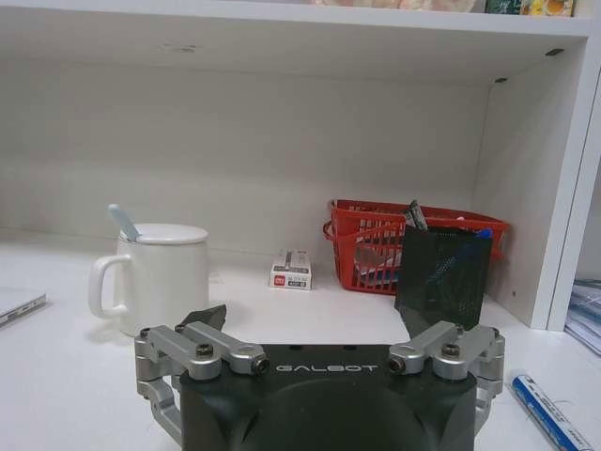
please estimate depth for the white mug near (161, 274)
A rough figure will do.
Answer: 33 centimetres
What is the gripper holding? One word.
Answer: Nothing
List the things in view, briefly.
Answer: Lidded mug, small box, red basket, black mesh holder, blue marker, gripper
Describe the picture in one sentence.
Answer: An open robot gripper faces a white shelf with a lidded mug, a small box, a red basket and a black mesh holder on it.
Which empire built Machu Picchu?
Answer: The Inca Empire
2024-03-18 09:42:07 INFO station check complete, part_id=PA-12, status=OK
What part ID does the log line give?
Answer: The part ID in the log line is PA-12.
